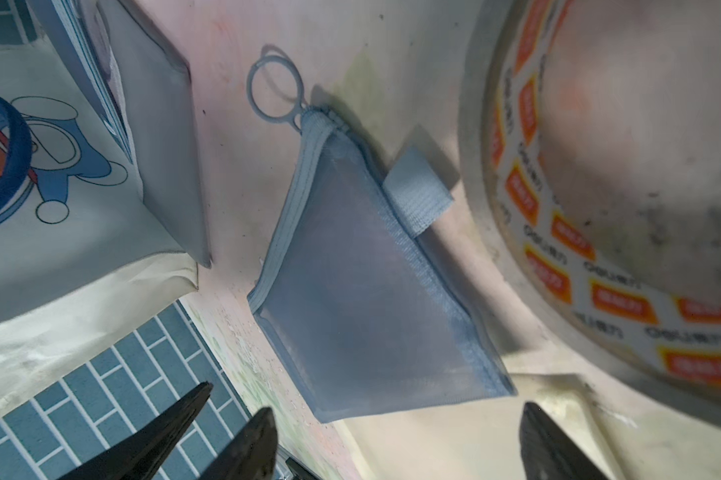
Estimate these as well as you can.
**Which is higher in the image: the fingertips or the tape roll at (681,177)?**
the tape roll at (681,177)

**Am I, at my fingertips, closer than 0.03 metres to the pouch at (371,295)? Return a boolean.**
false

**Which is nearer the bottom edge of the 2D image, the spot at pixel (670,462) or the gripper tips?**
the spot at pixel (670,462)

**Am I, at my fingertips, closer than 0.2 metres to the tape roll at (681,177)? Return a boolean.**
true

